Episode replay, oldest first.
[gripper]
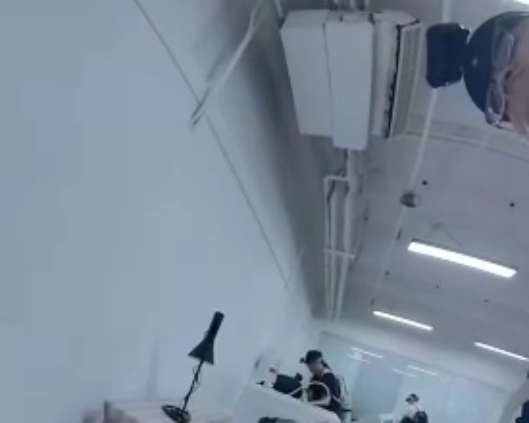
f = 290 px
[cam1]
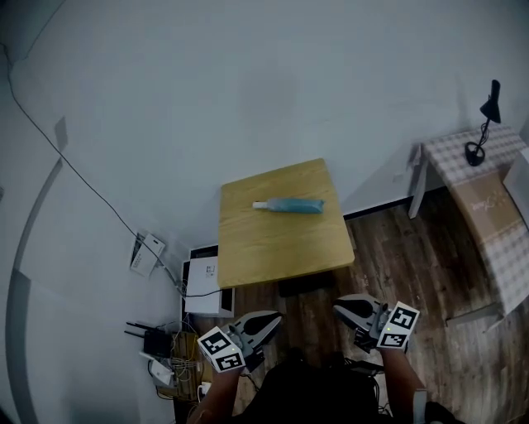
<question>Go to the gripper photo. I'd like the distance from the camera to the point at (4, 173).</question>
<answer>0.60 m</answer>
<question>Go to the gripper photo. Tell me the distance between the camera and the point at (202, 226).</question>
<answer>1.56 m</answer>
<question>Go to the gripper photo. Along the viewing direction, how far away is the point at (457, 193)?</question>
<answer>3.39 m</answer>
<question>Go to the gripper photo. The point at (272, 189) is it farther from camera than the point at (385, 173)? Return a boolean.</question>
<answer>False</answer>
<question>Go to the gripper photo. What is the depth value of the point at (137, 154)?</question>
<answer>1.07 m</answer>
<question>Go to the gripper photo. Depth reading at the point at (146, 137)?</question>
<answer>1.10 m</answer>
